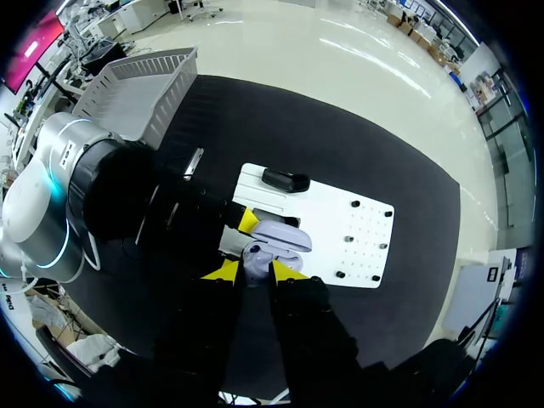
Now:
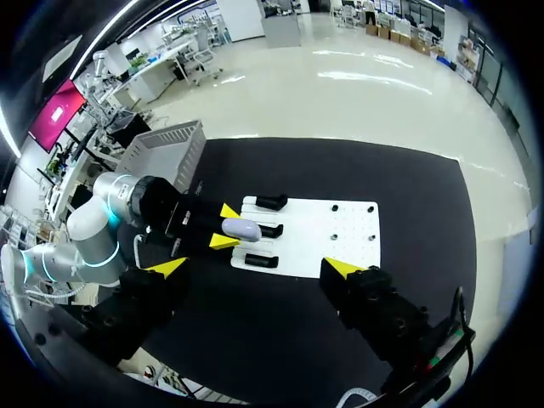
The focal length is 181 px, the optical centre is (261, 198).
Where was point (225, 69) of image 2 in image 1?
[225, 9]
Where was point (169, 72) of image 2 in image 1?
[163, 5]
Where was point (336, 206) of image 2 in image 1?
[357, 202]
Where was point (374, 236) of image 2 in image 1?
[386, 245]
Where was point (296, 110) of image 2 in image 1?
[293, 67]
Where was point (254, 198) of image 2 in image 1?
[261, 169]
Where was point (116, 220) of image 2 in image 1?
[62, 193]
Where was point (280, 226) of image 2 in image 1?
[296, 219]
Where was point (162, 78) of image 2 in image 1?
[154, 10]
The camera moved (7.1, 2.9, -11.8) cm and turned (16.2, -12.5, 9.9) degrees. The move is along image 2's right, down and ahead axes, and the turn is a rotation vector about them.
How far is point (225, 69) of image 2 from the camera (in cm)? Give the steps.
Match in image 1: (225, 9)
Lens distortion: too large to triangulate
Depth by eye ≈ 255.9 cm
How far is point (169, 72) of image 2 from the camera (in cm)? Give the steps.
Match in image 1: (163, 5)
Lens distortion: too large to triangulate
Depth by eye ≈ 280.1 cm
